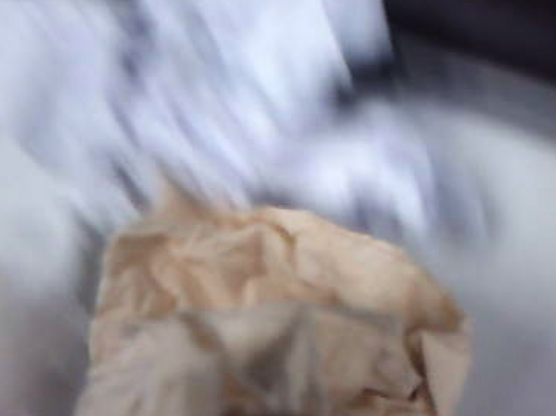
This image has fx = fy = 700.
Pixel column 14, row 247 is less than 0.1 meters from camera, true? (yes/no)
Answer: no
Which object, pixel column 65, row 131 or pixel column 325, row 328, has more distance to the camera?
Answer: pixel column 65, row 131
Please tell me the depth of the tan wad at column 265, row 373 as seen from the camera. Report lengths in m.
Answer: 0.104
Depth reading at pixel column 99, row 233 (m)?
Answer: 0.170
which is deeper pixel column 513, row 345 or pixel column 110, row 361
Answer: pixel column 513, row 345
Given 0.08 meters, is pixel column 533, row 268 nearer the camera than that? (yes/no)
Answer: no
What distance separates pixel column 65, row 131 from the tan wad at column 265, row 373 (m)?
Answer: 0.102
